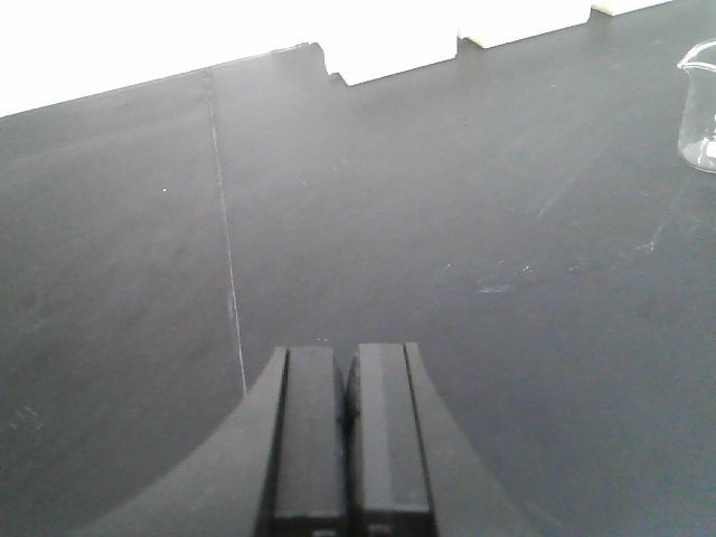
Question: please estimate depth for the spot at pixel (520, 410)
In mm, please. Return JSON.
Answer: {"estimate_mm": 258}

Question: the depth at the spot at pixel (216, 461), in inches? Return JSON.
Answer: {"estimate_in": 3.0}

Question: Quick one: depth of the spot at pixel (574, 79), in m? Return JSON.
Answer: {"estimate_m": 0.522}

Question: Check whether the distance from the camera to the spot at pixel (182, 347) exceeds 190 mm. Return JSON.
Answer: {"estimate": true}

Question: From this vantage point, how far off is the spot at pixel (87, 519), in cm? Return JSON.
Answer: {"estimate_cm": 24.1}

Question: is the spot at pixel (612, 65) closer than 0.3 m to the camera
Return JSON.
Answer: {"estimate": false}

